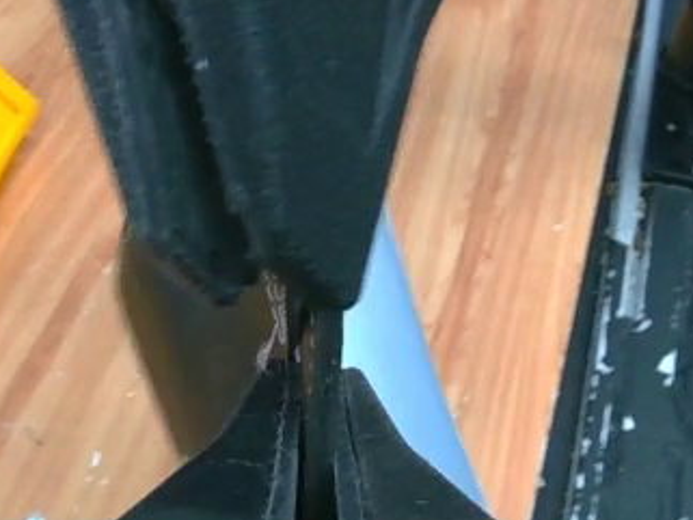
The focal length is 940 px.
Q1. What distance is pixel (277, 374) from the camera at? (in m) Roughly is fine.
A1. Roughly 0.13 metres.

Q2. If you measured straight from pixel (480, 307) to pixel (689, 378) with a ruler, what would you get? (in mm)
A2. roughly 115 millimetres

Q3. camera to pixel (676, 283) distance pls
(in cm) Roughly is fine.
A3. About 53 centimetres from the camera.

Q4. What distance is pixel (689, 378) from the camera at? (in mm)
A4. About 491 millimetres.

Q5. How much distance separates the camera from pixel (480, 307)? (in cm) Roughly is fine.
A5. It's roughly 52 centimetres from the lens.

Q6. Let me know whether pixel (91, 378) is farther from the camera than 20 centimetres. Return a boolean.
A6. True

